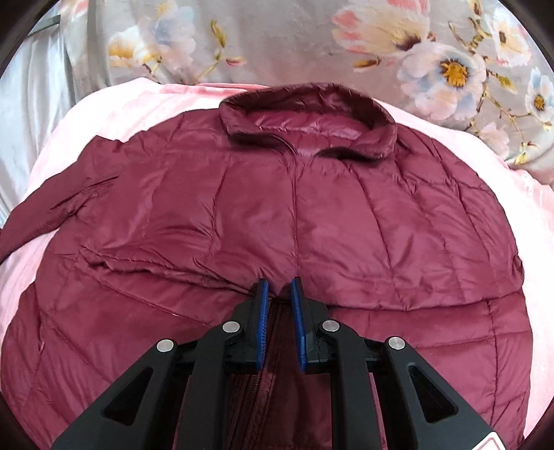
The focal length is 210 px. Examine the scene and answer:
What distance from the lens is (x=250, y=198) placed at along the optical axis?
0.17 m

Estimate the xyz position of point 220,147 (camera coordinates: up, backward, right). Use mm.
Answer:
(97, -229, -67)

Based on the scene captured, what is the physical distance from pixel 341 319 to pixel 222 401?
81mm

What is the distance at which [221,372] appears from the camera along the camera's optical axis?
0.177 ft

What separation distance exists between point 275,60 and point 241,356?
0.45 m

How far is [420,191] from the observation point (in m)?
0.18

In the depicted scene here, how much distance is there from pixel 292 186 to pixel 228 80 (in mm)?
374

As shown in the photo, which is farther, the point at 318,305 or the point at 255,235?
the point at 255,235

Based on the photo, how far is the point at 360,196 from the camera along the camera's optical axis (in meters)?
0.17

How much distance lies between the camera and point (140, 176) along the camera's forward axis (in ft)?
0.65

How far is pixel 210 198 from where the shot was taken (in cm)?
17.2

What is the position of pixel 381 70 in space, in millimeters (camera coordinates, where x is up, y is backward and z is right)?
(309, -285, 197)

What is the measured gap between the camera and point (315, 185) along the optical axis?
0.18m

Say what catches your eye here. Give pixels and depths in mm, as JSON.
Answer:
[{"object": "maroon quilted jacket", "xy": [312, 215], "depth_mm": 162}, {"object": "pink blanket", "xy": [121, 107], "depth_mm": 283}]

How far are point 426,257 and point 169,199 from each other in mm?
217

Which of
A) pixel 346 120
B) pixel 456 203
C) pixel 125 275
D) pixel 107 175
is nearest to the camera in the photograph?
pixel 125 275

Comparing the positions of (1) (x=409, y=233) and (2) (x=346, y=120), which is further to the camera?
(2) (x=346, y=120)

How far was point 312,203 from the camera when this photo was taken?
169mm
